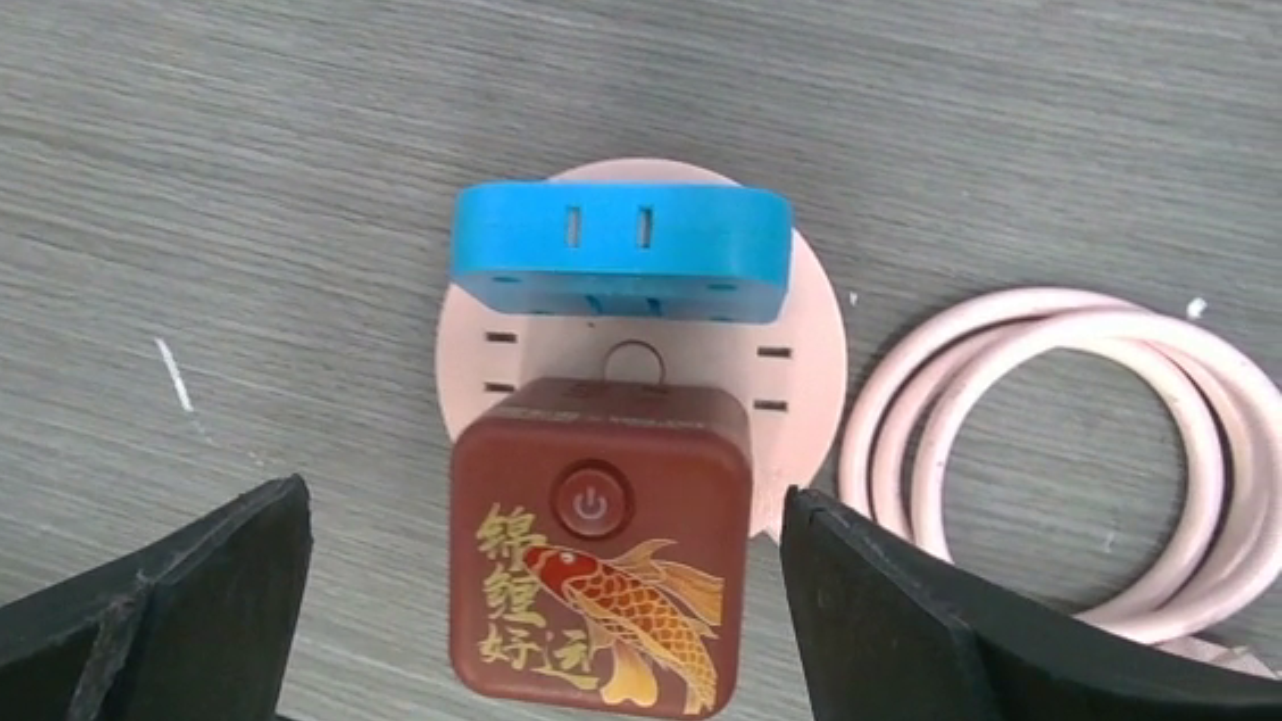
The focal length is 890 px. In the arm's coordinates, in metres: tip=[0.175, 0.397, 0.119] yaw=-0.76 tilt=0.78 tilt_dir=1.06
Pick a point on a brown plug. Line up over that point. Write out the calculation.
Brown plug: pixel (601, 544)
Spot straight below the gripper: (559, 496)
Offset right in the image ≈ 0.007 m
Offset up in the image ≈ -0.009 m
Image right, in the arm's axes = (cos(yaw), sin(yaw)) = (cos(-0.76), sin(-0.76)) = (0.725, -0.689)
Image up, in the arm's axes = (-sin(yaw), cos(yaw)) = (0.689, 0.725)
Move = offset right × image right + offset up × image up = 0.007 × (0.725, -0.689) + (-0.009) × (0.689, 0.725) = (-0.001, -0.011) m
Goal = tip + move = (0.175, 0.397) + (-0.001, -0.011) = (0.174, 0.386) m
Length of the move = √((-0.001)² + (-0.011)²) = 0.011 m
Already lined up (within 0.02 m)? 0.011 < 0.02, so yes
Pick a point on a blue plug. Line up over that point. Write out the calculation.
Blue plug: pixel (619, 255)
Spot straight below the gripper: (559, 496)
Offset right in the image ≈ 0.010 m
Offset up in the image ≈ 0.043 m
Image right, in the arm's axes = (cos(yaw), sin(yaw)) = (cos(-0.76), sin(-0.76)) = (0.725, -0.689)
Image up, in the arm's axes = (-sin(yaw), cos(yaw)) = (0.689, 0.725)
Move = offset right × image right + offset up × image up = 0.010 × (0.725, -0.689) + 0.043 × (0.689, 0.725) = (0.037, 0.024) m
Goal = tip + move = (0.175, 0.397) + (0.037, 0.024) = (0.212, 0.421) m
Length of the move = √(0.037² + 0.024²) = 0.044 m
Already lined up (within 0.02 m)? 0.044 ≥ 0.02, so no
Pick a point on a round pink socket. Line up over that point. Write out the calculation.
Round pink socket: pixel (810, 328)
Spot straight below the gripper: (559, 496)
Offset right in the image ≈ 0.045 m
Offset up in the image ≈ 0.029 m
Image right, in the arm's axes = (cos(yaw), sin(yaw)) = (cos(-0.76), sin(-0.76)) = (0.725, -0.689)
Image up, in the arm's axes = (-sin(yaw), cos(yaw)) = (0.689, 0.725)
Move = offset right × image right + offset up × image up = 0.045 × (0.725, -0.689) + 0.029 × (0.689, 0.725) = (0.053, -0.010) m
Goal = tip + move = (0.175, 0.397) + (0.053, -0.010) = (0.228, 0.387) m
Length of the move = √(0.053² + (-0.010)²) = 0.054 m
Already lined up (within 0.02 m)? 0.054 ≥ 0.02, so no
